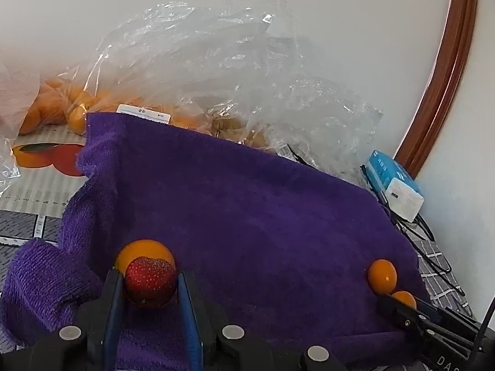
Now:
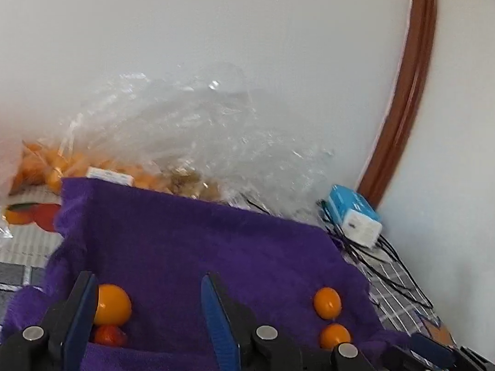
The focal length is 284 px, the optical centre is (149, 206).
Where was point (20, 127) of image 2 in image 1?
[39, 64]
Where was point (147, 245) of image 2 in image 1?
[188, 194]
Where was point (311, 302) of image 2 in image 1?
[364, 274]
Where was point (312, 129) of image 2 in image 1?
[356, 88]
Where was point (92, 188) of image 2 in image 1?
[124, 124]
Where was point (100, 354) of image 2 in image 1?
[137, 338]
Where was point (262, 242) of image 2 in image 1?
[311, 201]
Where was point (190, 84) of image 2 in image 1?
[238, 15]
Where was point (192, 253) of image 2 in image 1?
[239, 207]
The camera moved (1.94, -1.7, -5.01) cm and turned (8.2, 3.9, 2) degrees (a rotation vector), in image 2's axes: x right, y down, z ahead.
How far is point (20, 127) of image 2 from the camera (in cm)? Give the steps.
Same point in image 1: (39, 64)
Lens distortion: too large to triangulate
Estimated depth ≈ 38.2 cm
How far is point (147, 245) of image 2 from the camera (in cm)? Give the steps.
Same point in image 1: (188, 194)
Lens distortion: small
With the camera's turn undone = (188, 194) rotated by (-8.2, -3.9, -2) degrees = (169, 234)
Disparity in x = 169 - 147 = 22 px
Pixels from centre = 169 - 149 = 20 px
Depth = (focal length * move right - pixels from centre * move ahead) / disparity = (284 * 1.94 - 20 * (-5.01)) / 22 = (550.96 - (-100.2)) / 22 = 651.16 / 22 = 29.6 cm
